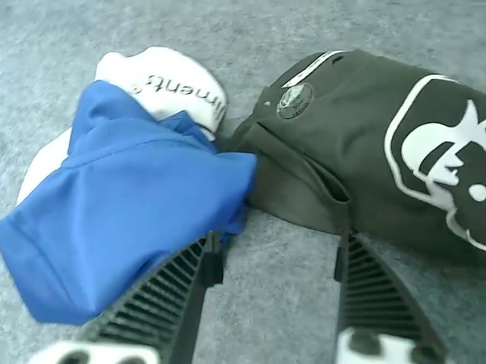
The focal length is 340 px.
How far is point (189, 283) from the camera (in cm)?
10.4
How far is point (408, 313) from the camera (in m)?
0.09
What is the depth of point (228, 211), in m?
0.20
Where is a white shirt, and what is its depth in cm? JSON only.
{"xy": [171, 80], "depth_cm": 31.4}
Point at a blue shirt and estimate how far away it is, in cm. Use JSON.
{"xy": [128, 205], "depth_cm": 20.2}
